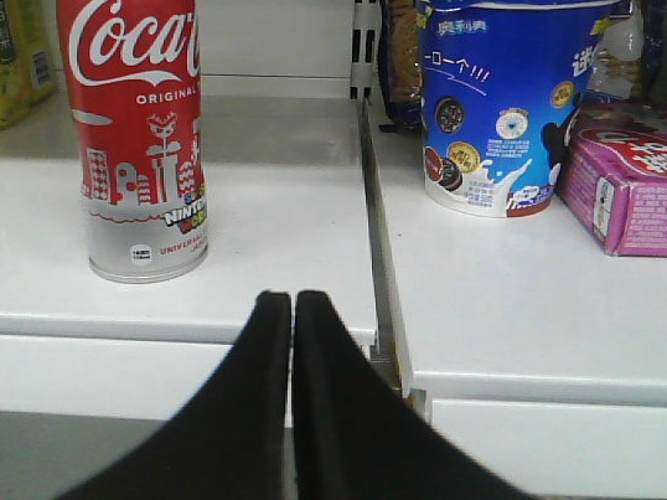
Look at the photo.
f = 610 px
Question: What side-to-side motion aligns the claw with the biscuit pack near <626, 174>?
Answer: right by 14.8 cm

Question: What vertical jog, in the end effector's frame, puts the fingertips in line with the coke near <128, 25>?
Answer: up by 4.6 cm

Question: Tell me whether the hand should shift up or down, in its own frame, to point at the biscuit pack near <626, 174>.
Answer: down

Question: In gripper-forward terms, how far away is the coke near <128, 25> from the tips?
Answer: around 11.9 cm

